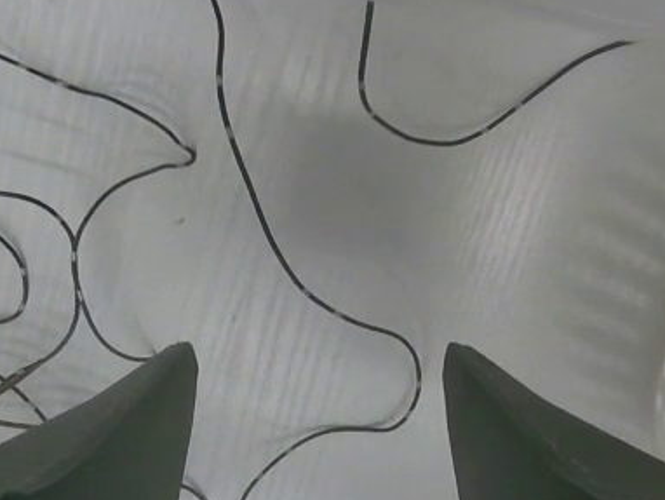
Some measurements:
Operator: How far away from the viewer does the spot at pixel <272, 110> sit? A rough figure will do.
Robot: 21 centimetres
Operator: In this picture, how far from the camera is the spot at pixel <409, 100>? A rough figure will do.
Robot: 20 centimetres
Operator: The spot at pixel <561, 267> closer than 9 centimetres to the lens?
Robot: no
